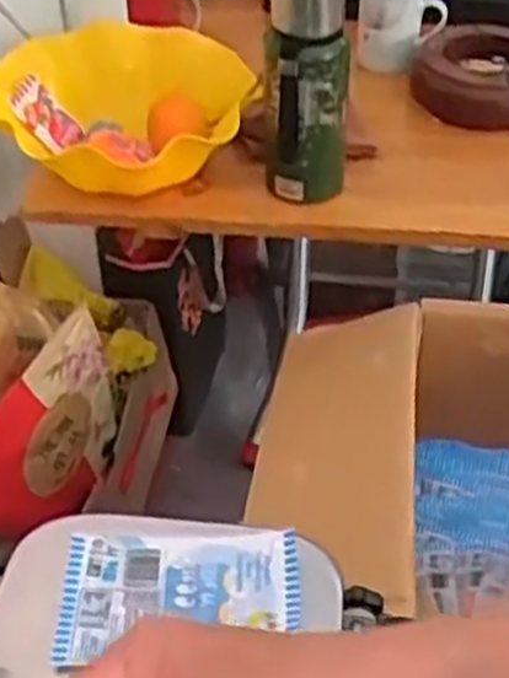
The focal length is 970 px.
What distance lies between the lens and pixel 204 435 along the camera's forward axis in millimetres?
1508

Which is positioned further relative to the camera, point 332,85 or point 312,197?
point 312,197

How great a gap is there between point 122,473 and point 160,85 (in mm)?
451

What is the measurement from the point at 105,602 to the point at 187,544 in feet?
0.149

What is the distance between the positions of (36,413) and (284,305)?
2.664 ft

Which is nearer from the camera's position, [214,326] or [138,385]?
[138,385]

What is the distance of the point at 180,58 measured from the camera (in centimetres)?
101.6

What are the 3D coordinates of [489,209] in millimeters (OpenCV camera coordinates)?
(233, -128, 960)

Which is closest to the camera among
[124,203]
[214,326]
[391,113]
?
[124,203]

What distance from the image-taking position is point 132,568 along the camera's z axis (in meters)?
0.440

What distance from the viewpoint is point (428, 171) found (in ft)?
3.374

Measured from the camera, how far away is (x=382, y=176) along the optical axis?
1007 mm

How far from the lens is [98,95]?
41.89 inches

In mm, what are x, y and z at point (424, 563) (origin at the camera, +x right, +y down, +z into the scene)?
(151, 199, 843)

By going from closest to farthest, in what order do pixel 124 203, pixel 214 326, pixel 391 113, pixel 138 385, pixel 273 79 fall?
pixel 273 79, pixel 124 203, pixel 391 113, pixel 138 385, pixel 214 326

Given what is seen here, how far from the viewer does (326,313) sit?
1710 millimetres

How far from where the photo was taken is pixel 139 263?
1269 mm

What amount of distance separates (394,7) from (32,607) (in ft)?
2.806

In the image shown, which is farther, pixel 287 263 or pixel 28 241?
pixel 287 263

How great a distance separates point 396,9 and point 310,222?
310 millimetres

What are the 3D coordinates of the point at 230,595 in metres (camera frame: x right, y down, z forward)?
(-0.011, 0.114, 0.429)

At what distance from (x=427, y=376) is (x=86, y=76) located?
18.63 inches

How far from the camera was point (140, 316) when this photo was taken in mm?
1259
